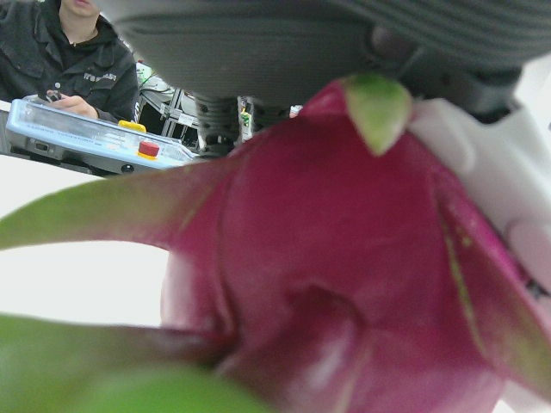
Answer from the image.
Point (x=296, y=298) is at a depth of 8.3 cm.
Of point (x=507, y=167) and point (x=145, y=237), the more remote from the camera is point (x=145, y=237).
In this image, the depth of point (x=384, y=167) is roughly 8.1 cm.
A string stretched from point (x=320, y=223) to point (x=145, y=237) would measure 4.5 cm.
